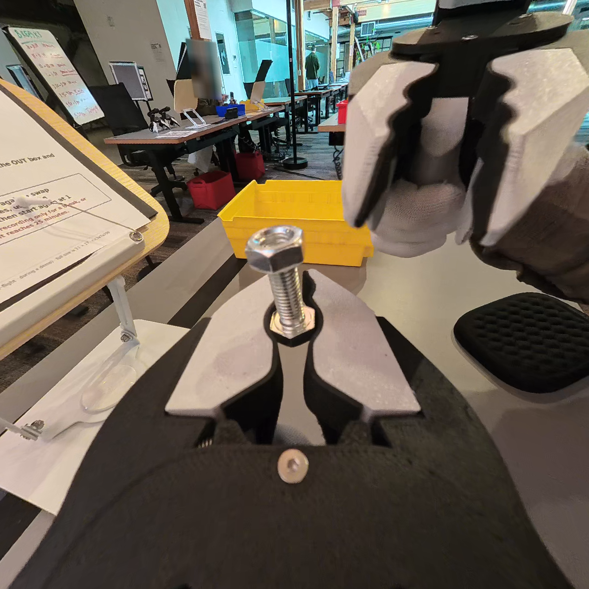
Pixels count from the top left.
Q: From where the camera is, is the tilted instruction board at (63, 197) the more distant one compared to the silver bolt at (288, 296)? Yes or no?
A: Yes.
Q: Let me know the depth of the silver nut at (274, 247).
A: About 6.9cm.
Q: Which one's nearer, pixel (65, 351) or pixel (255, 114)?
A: Pixel (65, 351).
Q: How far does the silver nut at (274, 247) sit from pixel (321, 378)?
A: About 4.0cm.
